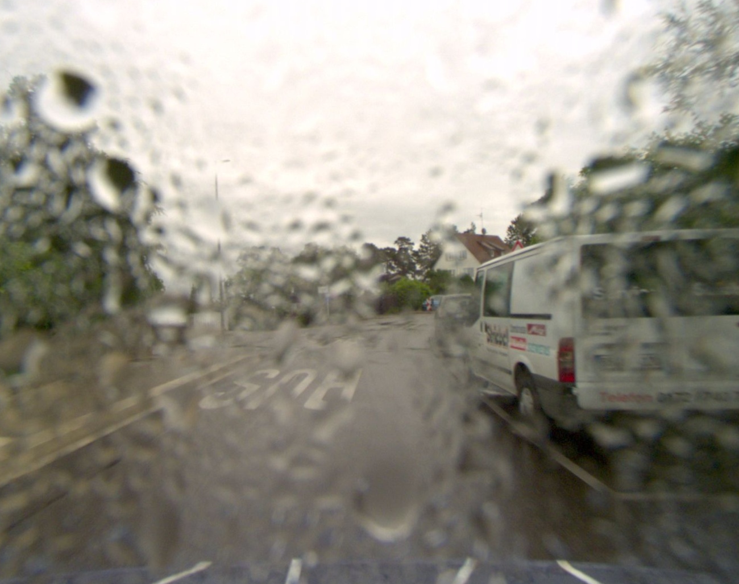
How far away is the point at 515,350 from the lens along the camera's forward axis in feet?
18.9

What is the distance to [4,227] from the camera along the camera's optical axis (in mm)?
8283

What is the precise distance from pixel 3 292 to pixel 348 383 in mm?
6076

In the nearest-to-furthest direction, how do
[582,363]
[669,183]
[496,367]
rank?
[582,363] < [496,367] < [669,183]

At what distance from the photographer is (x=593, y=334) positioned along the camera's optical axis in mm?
4613

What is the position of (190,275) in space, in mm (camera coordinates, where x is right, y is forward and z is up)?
(-10057, 27300, 891)

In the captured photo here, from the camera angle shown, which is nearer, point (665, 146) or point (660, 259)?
point (660, 259)

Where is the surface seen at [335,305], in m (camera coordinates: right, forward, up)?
(-2.83, 37.57, -0.98)

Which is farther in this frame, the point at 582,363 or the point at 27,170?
the point at 27,170

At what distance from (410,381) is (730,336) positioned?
6.04 metres

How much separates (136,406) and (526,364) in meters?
5.20

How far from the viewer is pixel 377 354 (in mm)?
14798

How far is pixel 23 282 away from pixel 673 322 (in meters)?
8.34

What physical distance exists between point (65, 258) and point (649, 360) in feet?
29.5

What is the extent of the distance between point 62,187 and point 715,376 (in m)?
9.69

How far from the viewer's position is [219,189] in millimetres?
22195

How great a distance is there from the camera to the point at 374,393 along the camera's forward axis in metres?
8.84

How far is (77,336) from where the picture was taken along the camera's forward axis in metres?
9.54

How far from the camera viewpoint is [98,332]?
10548 mm

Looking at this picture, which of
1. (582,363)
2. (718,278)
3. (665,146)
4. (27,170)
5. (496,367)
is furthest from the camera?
(665,146)

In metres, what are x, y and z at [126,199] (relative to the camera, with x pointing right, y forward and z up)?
(-4.97, 9.86, 1.86)

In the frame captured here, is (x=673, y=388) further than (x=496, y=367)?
No

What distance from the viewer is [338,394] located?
28.6 ft
